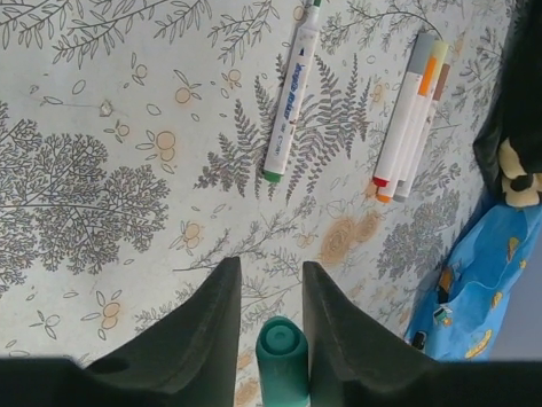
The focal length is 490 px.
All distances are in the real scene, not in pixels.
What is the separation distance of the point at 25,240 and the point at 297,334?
149 mm

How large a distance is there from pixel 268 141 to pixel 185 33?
0.089 m

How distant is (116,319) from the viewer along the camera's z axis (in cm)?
27.2

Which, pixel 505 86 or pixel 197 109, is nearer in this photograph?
pixel 197 109

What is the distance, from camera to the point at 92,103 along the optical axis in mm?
218

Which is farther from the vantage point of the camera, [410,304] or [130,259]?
[410,304]

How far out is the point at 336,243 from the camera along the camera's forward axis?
40.4cm

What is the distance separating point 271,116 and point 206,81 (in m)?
0.055

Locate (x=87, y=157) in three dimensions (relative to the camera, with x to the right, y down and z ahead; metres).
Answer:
(-0.083, -0.021, 0.225)

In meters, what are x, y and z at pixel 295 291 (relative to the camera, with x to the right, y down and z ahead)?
(0.019, 0.069, 0.385)

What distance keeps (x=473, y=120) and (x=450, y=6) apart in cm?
14.9

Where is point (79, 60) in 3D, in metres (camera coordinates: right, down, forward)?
(-0.080, -0.060, 0.207)

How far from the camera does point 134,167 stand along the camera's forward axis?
24.5cm

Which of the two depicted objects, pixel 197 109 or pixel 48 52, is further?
pixel 197 109

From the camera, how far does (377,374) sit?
69 mm

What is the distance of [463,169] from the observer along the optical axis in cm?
53.0

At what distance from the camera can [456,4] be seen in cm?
39.9

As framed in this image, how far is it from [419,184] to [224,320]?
15.87 inches

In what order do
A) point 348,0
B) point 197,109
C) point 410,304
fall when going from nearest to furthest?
point 197,109, point 348,0, point 410,304

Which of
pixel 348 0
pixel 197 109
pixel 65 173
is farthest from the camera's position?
pixel 348 0

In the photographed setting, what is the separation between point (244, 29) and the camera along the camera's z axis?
261 mm

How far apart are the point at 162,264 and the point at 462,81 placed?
33.3 centimetres

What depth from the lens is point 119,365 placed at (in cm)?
7.3
